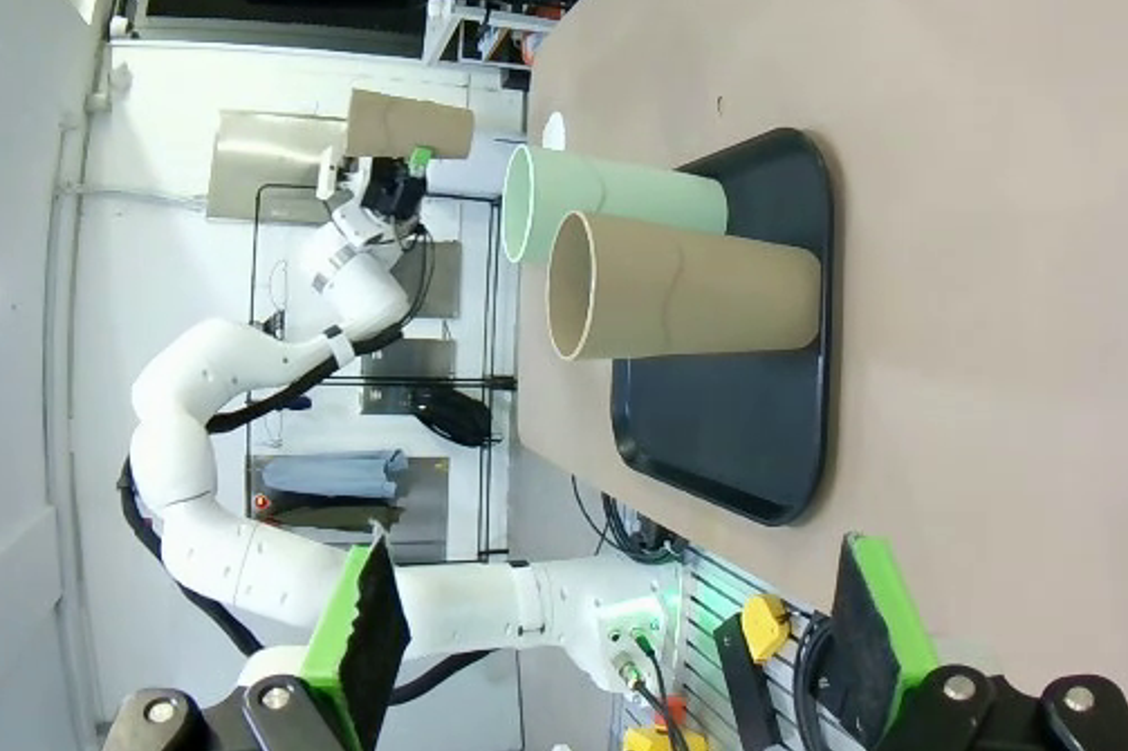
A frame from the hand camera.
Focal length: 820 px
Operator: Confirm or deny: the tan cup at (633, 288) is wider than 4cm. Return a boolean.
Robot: true
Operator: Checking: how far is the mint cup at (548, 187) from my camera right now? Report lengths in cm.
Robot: around 54.4cm
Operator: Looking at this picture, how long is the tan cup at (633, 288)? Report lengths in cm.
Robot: around 16.6cm
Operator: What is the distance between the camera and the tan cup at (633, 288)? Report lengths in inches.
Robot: around 17.0in
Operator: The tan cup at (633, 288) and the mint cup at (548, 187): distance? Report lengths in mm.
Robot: around 146mm
